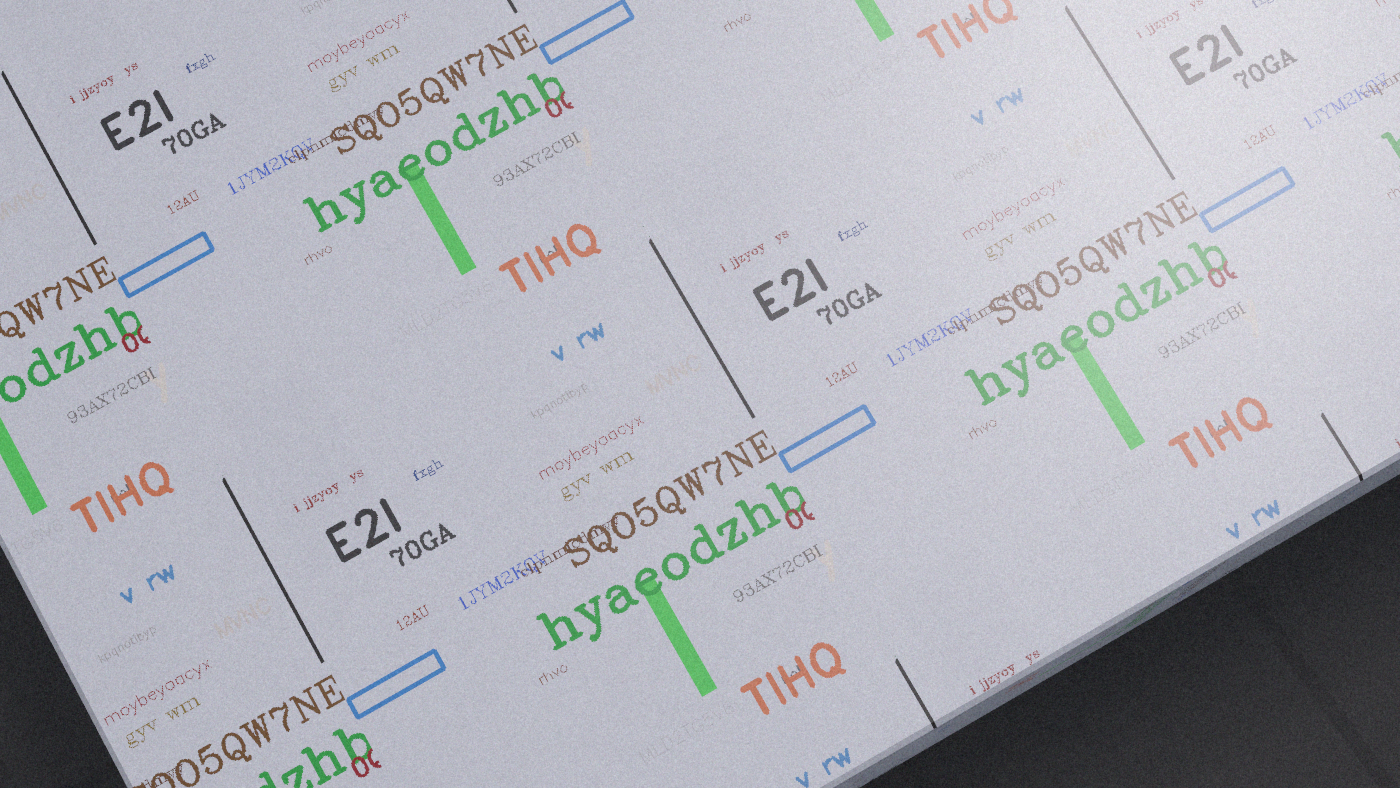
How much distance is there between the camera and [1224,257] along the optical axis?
368 mm

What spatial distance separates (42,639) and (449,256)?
0.10m

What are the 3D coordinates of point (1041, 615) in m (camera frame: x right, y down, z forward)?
(0.044, 0.029, 0.359)

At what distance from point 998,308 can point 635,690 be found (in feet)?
0.23

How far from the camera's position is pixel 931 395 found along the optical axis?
365 millimetres

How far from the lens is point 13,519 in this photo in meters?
0.36

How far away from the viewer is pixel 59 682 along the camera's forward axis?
419mm

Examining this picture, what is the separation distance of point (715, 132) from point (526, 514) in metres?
0.06

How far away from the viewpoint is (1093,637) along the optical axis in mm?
362

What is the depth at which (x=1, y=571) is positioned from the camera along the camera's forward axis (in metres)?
0.42

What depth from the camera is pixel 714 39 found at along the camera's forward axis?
375 millimetres

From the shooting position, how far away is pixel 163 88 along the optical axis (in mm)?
376

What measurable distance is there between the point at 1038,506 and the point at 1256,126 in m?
0.06

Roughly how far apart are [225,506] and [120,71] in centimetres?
6.2

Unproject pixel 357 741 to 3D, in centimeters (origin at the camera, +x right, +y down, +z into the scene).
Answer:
(-4.4, 4.5, 35.8)

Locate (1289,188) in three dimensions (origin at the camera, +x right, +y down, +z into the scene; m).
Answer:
(0.079, -0.027, 0.369)

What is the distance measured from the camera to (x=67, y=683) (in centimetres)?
41.9
